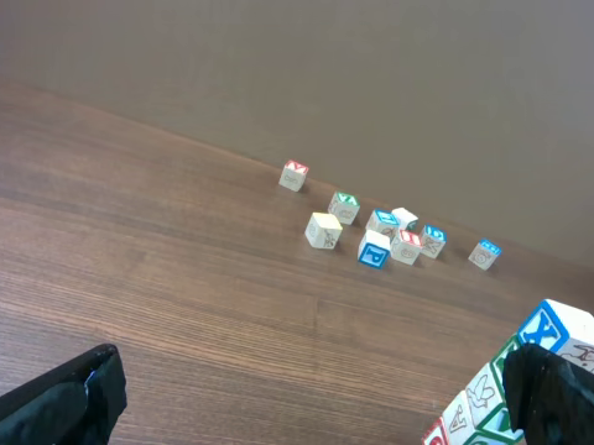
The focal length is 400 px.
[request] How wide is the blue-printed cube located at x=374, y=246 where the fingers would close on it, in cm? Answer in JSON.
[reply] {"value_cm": 3.7}
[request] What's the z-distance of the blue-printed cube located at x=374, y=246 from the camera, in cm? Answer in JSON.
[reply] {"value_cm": 46.9}
